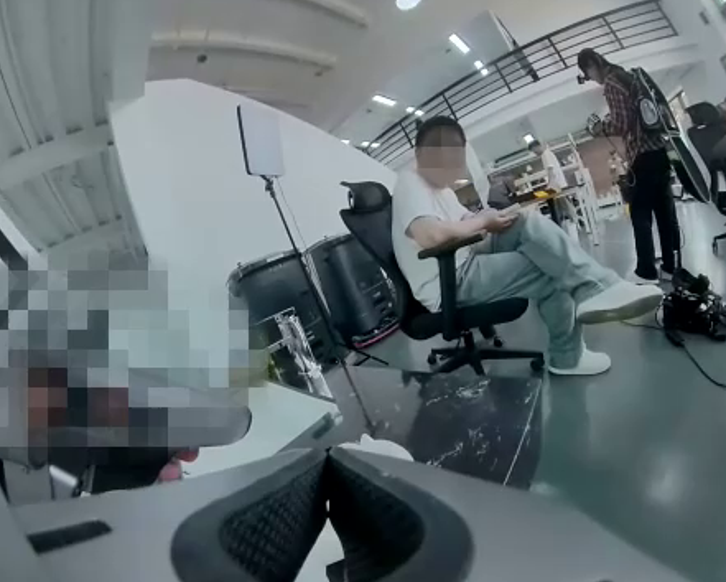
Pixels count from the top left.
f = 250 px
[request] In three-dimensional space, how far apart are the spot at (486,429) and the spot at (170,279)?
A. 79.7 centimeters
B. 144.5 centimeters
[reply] B
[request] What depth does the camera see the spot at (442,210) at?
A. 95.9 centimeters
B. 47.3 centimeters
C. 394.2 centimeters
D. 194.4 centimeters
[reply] A
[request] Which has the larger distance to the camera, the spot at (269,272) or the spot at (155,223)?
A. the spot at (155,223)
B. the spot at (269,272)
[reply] B
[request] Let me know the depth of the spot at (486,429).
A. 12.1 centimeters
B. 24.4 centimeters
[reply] B
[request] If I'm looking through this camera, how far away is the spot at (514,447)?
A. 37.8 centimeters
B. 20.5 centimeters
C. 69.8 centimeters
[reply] B
